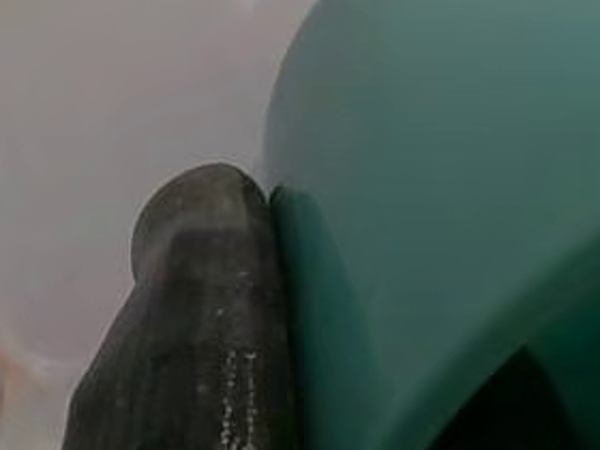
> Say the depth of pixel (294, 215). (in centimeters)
about 7.4 centimeters
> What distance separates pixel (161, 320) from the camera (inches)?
about 2.6 inches
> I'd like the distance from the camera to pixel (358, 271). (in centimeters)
about 6.3 centimeters
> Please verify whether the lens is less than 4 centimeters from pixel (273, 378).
no
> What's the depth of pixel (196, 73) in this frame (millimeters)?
about 143 millimeters
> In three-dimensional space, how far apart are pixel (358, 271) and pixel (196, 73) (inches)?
about 3.5 inches
